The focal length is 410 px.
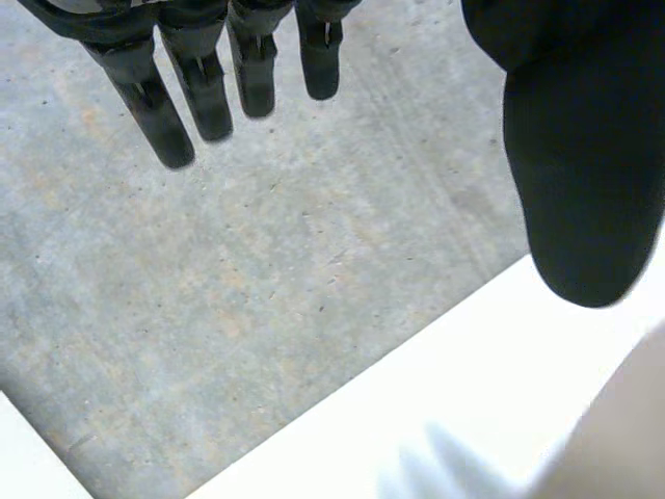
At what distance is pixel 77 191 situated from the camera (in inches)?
18.69

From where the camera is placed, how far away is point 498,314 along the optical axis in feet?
1.47

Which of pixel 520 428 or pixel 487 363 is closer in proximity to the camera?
pixel 520 428

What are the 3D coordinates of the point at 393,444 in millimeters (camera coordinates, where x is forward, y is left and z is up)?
(354, -52, -167)

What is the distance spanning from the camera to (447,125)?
523 mm

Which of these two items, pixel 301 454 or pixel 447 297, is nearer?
pixel 301 454

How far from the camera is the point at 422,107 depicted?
0.52 metres

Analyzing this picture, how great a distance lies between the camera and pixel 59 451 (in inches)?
19.44

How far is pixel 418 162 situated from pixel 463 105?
9.6cm

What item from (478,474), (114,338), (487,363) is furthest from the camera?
(114,338)

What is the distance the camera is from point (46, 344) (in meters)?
0.48

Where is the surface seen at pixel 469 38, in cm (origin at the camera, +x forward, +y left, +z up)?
(51.7, -17.3, 27.3)

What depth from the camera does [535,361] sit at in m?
0.34

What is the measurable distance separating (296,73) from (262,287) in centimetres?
26.6

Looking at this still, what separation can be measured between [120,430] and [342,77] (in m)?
0.52

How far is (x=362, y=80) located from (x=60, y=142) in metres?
0.36

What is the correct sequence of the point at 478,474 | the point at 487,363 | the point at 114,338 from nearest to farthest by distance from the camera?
the point at 478,474
the point at 487,363
the point at 114,338

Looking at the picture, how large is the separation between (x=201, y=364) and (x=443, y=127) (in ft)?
1.41

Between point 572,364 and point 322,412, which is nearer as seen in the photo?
point 572,364

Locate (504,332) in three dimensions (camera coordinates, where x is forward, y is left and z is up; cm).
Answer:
(40.8, -17.2, -8.0)

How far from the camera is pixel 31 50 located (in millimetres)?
457

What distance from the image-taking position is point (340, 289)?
522mm

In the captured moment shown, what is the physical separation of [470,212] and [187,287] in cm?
37.3
